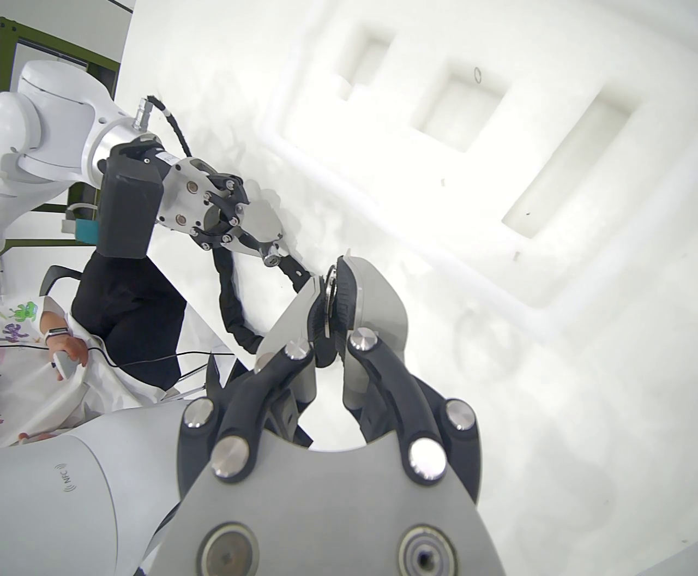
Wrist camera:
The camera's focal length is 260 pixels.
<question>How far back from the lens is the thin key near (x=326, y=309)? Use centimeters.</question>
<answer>about 12 centimeters</answer>
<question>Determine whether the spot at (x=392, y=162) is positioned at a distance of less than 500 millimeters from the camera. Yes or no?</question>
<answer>yes</answer>
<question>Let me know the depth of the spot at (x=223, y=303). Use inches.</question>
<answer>about 14 inches</answer>
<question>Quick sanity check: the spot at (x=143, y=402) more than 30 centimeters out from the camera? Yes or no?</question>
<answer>yes</answer>
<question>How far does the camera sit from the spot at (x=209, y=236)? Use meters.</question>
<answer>about 0.28 meters</answer>
